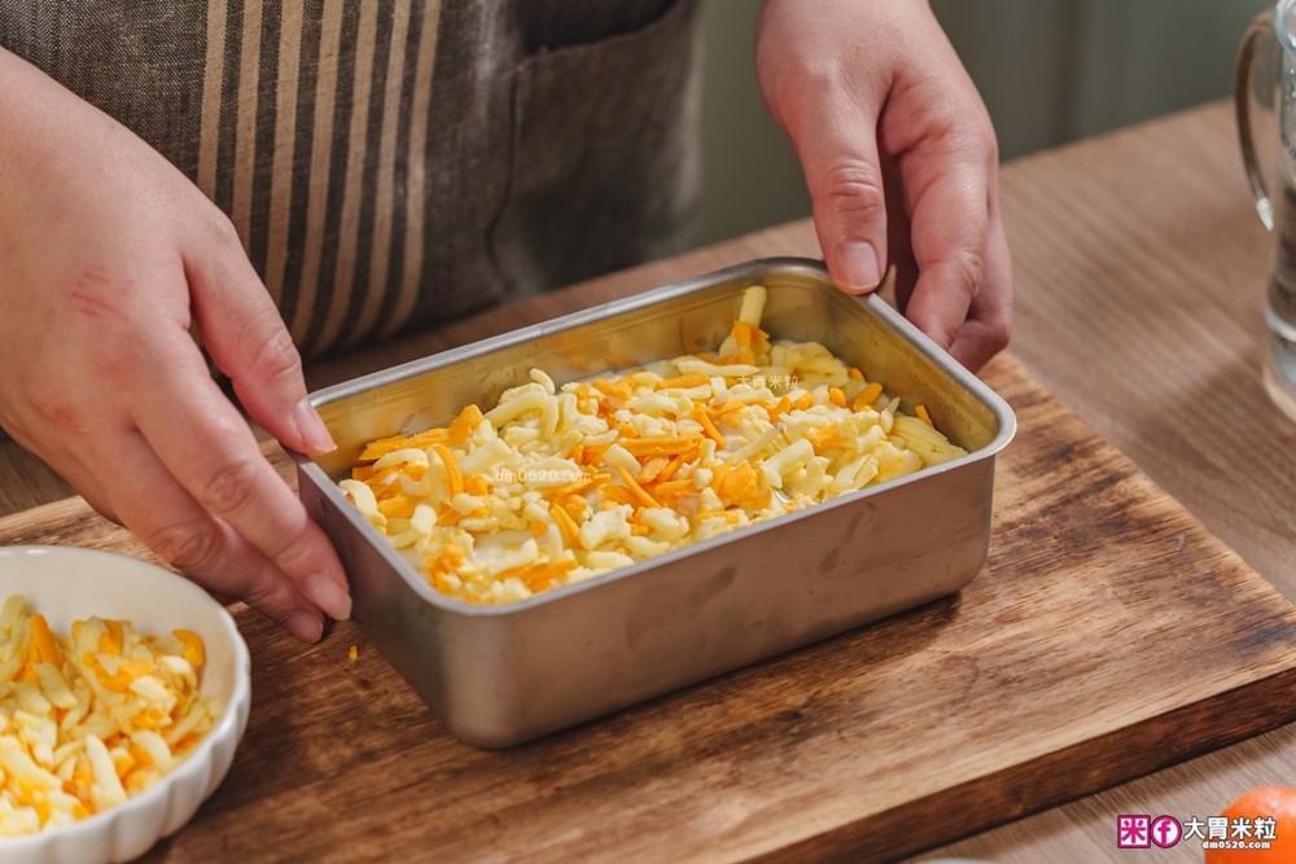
The stainless steel lunch box at pixel [675, 586] or the container rim at pixel [620, 308]: which one is farther away from the camera?
=> My answer is the container rim.
Camera distance of the glass handle at pixel [1248, 101]? Answer in cm.
=> Depth: 80.7 centimetres.
What is the depth value of the spot at [548, 185]? Answer in cm.
=> Its depth is about 89.6 centimetres.
Is the spot at [128, 400] out past 33 centimetres from the camera?
=> Yes.
